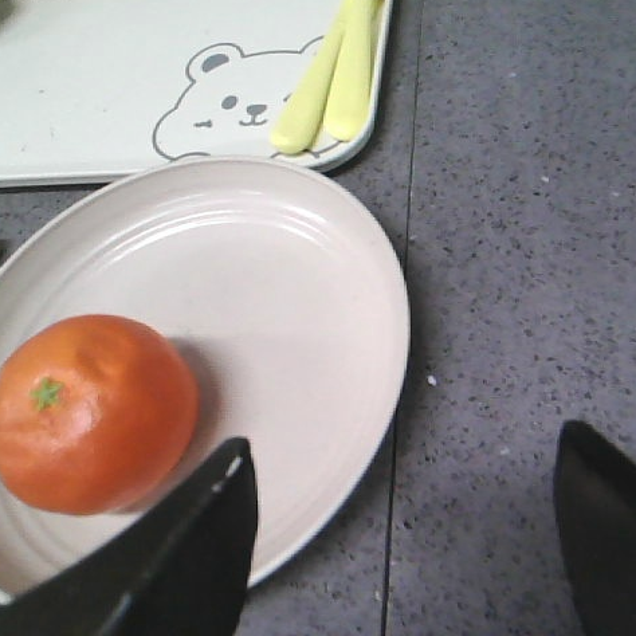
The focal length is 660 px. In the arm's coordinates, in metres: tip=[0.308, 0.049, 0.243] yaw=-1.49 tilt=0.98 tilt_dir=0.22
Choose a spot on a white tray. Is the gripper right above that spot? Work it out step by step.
White tray: pixel (98, 82)
Going straight down, the gripper lands at: (498, 607)
Offset right in the picture ≈ -0.210 m
Offset up in the picture ≈ 0.296 m
Picture right, in the arm's axes = (cos(yaw), sin(yaw)) = (cos(-1.49), sin(-1.49)) = (0.081, -0.997)
Picture up, in the arm's axes = (-sin(yaw), cos(yaw)) = (0.997, 0.081)
Move = offset right × picture right + offset up × picture up = -0.210 × (0.081, -0.997) + 0.296 × (0.997, 0.081) = (0.278, 0.233) m
Goal = tip + move = (0.308, 0.049) + (0.278, 0.233) = (0.586, 0.282) m
Distance to move = √(0.278² + 0.233²) = 0.363 m
Lined up (within 0.02 m)? 0.363 ≥ 0.02, so no
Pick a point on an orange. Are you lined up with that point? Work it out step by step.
Orange: pixel (91, 411)
Going straight down, the gripper lands at: (498, 607)
Offset right in the picture ≈ -0.122 m
Offset up in the picture ≈ 0.055 m
Picture right, in the arm's axes = (cos(yaw), sin(yaw)) = (cos(-1.49), sin(-1.49)) = (0.081, -0.997)
Picture up, in the arm's axes = (-sin(yaw), cos(yaw)) = (0.997, 0.081)
Move = offset right × picture right + offset up × picture up = -0.122 × (0.081, -0.997) + 0.055 × (0.997, 0.081) = (0.045, 0.126) m
Goal = tip + move = (0.308, 0.049) + (0.045, 0.126) = (0.353, 0.175) m
Distance to move = √(0.045² + 0.126²) = 0.134 m
Lined up (within 0.02 m)? 0.134 ≥ 0.02, so no
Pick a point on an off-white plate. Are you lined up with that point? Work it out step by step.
Off-white plate: pixel (252, 260)
Going straight down, the gripper lands at: (498, 607)
Offset right in the picture ≈ -0.098 m
Offset up in the picture ≈ 0.148 m
Picture right, in the arm's axes = (cos(yaw), sin(yaw)) = (cos(-1.49), sin(-1.49)) = (0.081, -0.997)
Picture up, in the arm's axes = (-sin(yaw), cos(yaw)) = (0.997, 0.081)
Move = offset right × picture right + offset up × picture up = -0.098 × (0.081, -0.997) + 0.148 × (0.997, 0.081) = (0.140, 0.110) m
Goal = tip + move = (0.308, 0.049) + (0.140, 0.110) = (0.448, 0.159) m
Distance to move = √(0.140² + 0.110²) = 0.178 m
Lined up (within 0.02 m)? 0.178 ≥ 0.02, so no
